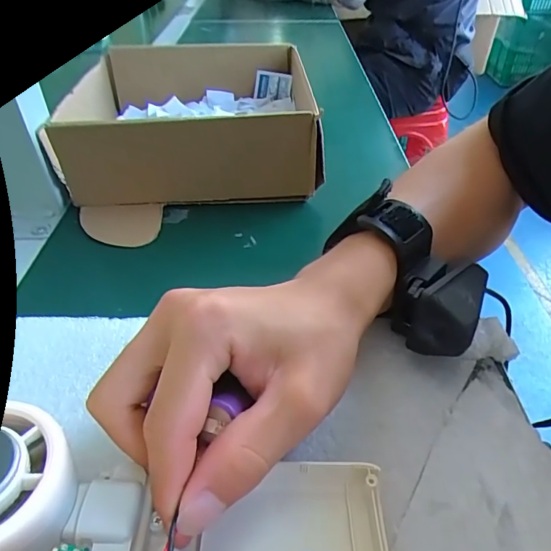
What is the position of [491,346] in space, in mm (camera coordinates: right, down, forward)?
(122, 40, 255)

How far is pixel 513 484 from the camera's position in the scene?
190 mm

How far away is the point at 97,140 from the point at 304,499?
11.19 inches

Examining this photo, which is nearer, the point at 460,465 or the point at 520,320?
the point at 460,465

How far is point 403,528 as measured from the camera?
0.590 ft

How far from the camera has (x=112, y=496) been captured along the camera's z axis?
159 millimetres

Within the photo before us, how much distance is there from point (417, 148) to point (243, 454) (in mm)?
1428

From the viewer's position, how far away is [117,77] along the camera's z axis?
482 millimetres

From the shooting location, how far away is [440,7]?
112.8 centimetres

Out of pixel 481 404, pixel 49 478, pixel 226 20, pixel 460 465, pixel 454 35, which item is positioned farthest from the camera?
pixel 454 35

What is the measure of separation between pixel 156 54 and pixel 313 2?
750 mm

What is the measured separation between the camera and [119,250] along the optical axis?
1.094 feet

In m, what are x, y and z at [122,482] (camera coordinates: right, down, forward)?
(-0.055, 0.075, 0.164)

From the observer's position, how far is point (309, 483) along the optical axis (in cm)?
17.6

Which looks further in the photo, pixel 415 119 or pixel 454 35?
pixel 415 119

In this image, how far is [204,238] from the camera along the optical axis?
0.346 metres

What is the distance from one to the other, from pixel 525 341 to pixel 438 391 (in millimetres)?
1161

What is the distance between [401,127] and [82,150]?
1.160 metres

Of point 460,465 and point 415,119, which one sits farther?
point 415,119

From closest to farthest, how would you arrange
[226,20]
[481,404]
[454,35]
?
[481,404] → [226,20] → [454,35]

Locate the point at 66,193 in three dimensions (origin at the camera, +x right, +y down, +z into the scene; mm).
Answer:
(-169, -67, 366)

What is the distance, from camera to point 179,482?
0.148 meters

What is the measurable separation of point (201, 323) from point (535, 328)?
52.26 inches
